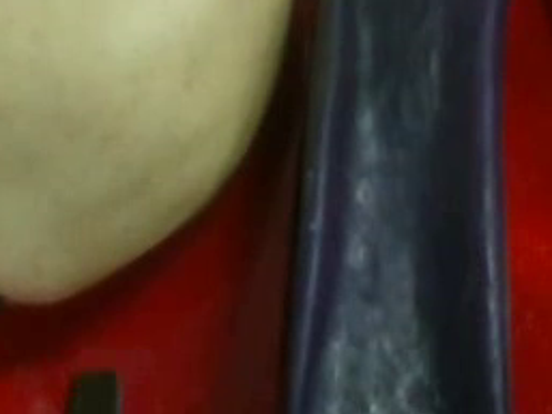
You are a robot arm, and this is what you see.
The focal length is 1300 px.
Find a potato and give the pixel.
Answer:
x=61, y=9
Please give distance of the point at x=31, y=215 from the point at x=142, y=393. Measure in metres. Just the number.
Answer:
0.049
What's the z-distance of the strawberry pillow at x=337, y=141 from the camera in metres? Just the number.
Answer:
not visible
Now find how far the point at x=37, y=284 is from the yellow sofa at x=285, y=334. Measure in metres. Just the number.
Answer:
no yellow sofa in this image
